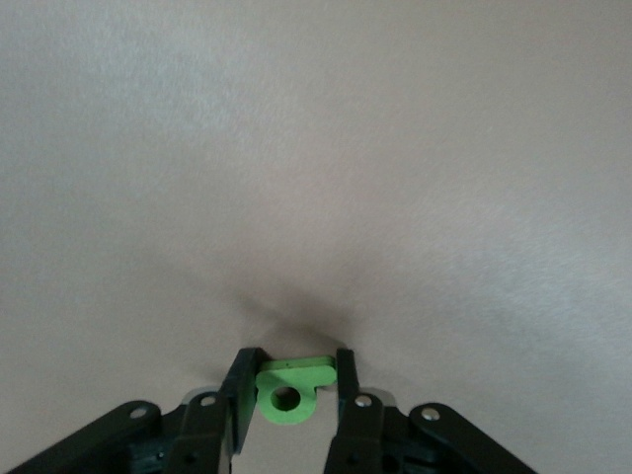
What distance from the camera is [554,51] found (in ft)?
0.471

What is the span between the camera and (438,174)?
14.9 centimetres

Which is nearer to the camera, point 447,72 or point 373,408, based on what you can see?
point 373,408

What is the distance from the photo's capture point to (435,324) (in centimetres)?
15.7

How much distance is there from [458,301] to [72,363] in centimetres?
16.3

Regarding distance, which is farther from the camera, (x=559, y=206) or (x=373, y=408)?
(x=559, y=206)

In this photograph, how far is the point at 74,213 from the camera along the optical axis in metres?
0.151

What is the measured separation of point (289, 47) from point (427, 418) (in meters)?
0.135

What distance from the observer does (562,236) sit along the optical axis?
152mm

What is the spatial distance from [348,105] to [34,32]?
0.121 meters

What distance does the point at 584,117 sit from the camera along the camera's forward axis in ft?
0.480

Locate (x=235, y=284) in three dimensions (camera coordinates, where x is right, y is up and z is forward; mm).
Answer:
(-34, -18, 155)

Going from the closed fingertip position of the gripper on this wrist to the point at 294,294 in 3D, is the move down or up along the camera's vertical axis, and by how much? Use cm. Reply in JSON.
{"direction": "up", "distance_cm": 4.1}

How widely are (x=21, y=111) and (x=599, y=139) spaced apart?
8.84 inches

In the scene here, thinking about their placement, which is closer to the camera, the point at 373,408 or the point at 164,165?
the point at 373,408

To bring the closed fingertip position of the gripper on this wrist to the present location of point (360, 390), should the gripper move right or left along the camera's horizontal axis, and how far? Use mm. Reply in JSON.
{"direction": "right", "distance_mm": 25}

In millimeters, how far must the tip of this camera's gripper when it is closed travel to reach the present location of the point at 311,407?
12

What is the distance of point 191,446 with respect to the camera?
0.293 ft

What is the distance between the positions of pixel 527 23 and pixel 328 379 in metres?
0.157

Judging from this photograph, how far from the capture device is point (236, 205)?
0.151 meters

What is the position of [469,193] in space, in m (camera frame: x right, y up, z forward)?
(0.059, 0.019, 0.150)

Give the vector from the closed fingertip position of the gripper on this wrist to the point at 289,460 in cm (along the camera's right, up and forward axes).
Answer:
(-0.2, -3.3, 0.0)

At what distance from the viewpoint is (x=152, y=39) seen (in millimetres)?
143

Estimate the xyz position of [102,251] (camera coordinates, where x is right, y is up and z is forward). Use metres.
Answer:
(-0.087, -0.004, 0.153)

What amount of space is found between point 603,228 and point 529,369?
6.5 centimetres
